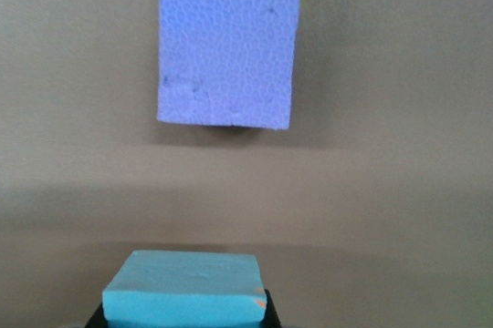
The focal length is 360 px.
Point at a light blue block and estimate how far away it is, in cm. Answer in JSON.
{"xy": [183, 312], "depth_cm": 12.8}
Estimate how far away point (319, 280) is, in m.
0.24
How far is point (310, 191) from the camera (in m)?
0.23
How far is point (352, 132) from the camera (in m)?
0.22
